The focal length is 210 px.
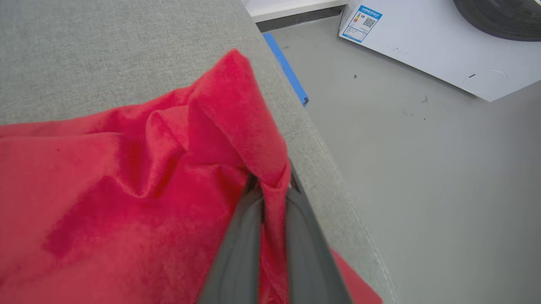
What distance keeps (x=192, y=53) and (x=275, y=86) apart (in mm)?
71

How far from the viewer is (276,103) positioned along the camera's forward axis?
16.9 centimetres

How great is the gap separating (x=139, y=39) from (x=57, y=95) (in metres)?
0.07

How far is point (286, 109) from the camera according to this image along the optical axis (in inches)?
6.70

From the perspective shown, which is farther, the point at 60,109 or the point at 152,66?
the point at 152,66

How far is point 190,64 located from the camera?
0.16m

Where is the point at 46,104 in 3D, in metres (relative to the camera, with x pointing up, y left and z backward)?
(0.028, 0.140, -0.122)

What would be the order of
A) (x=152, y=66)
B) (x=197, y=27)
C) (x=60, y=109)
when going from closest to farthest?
(x=60, y=109) → (x=152, y=66) → (x=197, y=27)

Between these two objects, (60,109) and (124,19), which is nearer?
(60,109)

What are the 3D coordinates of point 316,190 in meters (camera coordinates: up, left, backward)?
(-0.030, -0.035, -0.153)

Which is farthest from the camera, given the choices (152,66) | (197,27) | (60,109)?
(197,27)

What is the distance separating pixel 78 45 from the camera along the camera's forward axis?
140 millimetres

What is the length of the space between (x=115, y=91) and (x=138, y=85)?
0.01 m

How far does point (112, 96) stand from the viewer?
5.27 inches

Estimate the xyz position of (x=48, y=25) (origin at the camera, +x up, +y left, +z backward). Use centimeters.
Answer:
(9.2, 16.3, -14.1)

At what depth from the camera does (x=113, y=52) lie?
145 mm

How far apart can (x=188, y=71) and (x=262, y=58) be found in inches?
2.55

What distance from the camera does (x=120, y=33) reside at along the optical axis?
0.15m

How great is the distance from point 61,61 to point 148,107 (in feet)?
0.24

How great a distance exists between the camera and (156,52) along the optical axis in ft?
0.51

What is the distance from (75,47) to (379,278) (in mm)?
271

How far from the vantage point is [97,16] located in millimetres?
153

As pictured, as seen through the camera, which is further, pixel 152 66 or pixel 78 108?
pixel 152 66
